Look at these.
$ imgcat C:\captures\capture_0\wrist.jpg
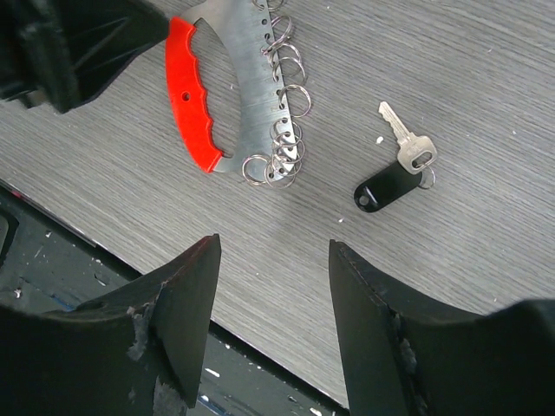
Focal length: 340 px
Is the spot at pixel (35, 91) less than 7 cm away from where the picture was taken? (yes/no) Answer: no
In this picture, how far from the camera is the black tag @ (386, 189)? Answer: In camera coordinates, the black tag @ (386, 189) has a depth of 22.9 cm.
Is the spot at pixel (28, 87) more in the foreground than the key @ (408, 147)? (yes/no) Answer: yes
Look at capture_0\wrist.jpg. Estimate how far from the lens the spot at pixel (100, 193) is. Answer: The depth of the spot at pixel (100, 193) is 29.1 cm.
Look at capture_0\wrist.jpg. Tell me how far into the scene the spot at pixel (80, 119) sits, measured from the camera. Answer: The spot at pixel (80, 119) is at a depth of 28.6 cm.
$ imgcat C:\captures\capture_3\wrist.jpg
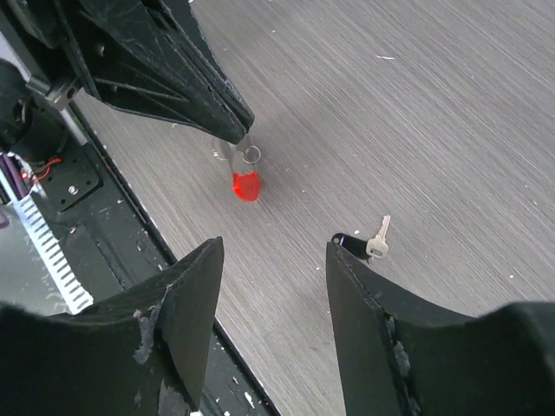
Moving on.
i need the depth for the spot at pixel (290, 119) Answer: The spot at pixel (290, 119) lies at roughly 44.0 cm from the camera.
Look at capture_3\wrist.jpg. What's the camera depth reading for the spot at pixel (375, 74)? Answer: The spot at pixel (375, 74) is at a depth of 44.3 cm.
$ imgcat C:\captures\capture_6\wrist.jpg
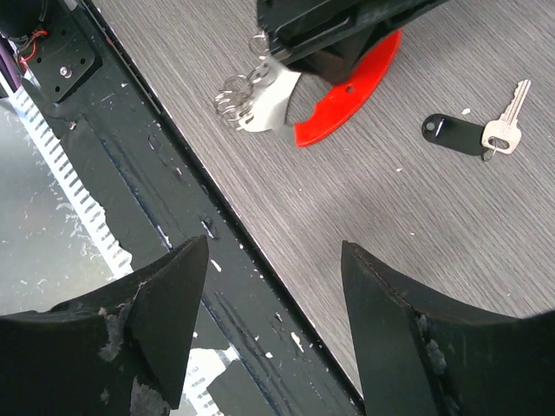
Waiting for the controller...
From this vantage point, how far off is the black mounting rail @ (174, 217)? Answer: The camera's distance to the black mounting rail @ (174, 217) comes out to 31.0 cm.
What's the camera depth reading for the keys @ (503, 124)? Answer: The distance between the lens and the keys @ (503, 124) is 23.4 cm.
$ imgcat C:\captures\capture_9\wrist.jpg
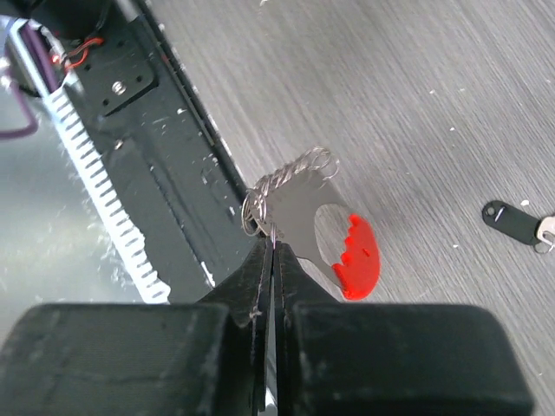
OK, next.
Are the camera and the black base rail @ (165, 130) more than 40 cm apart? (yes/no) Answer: no
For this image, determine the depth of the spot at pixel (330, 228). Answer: The estimated depth of the spot at pixel (330, 228) from the camera is 28.9 cm.
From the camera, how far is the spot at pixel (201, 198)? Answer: The estimated depth of the spot at pixel (201, 198) from the camera is 30.9 cm.
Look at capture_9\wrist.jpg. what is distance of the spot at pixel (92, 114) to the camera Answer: The spot at pixel (92, 114) appears at a camera distance of 32.7 cm.
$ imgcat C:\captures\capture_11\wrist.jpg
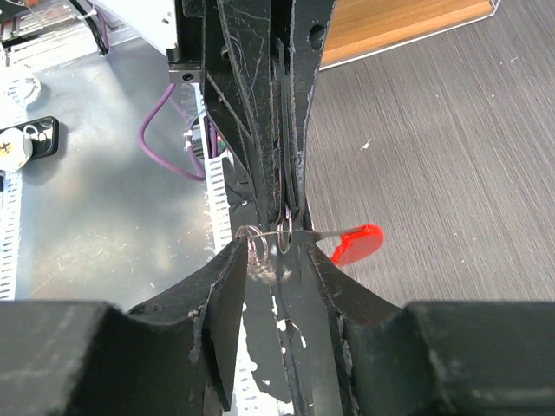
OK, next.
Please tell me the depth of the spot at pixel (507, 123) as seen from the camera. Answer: Seen from the camera, the spot at pixel (507, 123) lies at a depth of 45.3 cm.
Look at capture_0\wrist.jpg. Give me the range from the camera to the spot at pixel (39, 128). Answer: From where the picture was taken, the spot at pixel (39, 128) is about 29.7 cm away.
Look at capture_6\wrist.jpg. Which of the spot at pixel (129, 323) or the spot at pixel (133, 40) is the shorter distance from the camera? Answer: Comparing the spot at pixel (129, 323) and the spot at pixel (133, 40), the smaller distance from the camera belongs to the spot at pixel (129, 323).
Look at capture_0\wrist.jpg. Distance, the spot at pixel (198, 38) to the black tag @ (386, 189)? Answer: Measured in 3D, the distance from the spot at pixel (198, 38) to the black tag @ (386, 189) is 17.6 cm.
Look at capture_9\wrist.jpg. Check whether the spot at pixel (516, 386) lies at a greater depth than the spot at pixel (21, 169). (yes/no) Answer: no
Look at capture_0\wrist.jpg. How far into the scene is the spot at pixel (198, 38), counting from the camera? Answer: The spot at pixel (198, 38) appears at a camera distance of 25.2 cm.
